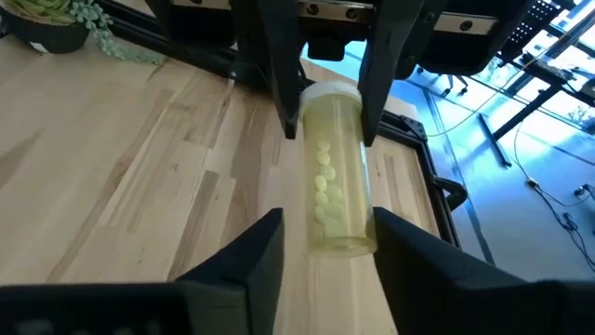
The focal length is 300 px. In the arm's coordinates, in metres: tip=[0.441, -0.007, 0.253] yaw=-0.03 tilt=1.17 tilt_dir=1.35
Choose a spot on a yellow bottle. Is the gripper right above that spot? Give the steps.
Yellow bottle: at (339, 214)
Spot straight below the gripper: (332, 218)
Offset right in the picture ≈ -0.003 m
Offset up in the picture ≈ -0.005 m
Picture right, in the arm's axes = (cos(yaw), sin(yaw)) = (cos(-0.03), sin(-0.03)) = (1.000, -0.030)
Picture up, in the arm's axes = (-sin(yaw), cos(yaw)) = (0.030, 1.000)
Move = offset right * picture right + offset up * picture up = -0.003 * (1.000, -0.030) + (-0.005) * (0.030, 1.000) = (-0.003, -0.005) m
New position = tip + move = (0.441, -0.007) + (-0.003, -0.005) = (0.438, -0.012) m
Distance to move = sqrt((-0.003)^2 + (-0.005)^2) = 0.006 m
Lined up (within 0.02 m)? 0.006 < 0.02, so yes
